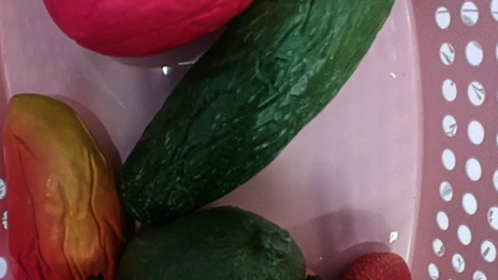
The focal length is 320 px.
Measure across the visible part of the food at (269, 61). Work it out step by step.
True size ~ 3.8 cm
Edges: (229, 27), (322, 108)
Size in the image = sqrt((322 - 229)**2 + (108 - 27)**2) = 123 px
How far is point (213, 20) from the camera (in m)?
0.082
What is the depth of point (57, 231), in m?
0.093
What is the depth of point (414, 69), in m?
0.121
